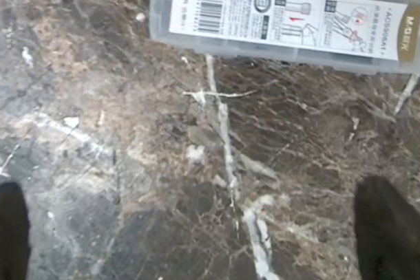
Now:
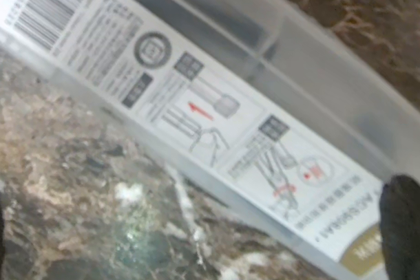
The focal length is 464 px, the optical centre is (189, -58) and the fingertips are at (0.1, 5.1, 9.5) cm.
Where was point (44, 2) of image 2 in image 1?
[208, 9]
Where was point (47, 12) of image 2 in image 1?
[211, 13]
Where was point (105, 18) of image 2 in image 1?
[236, 0]
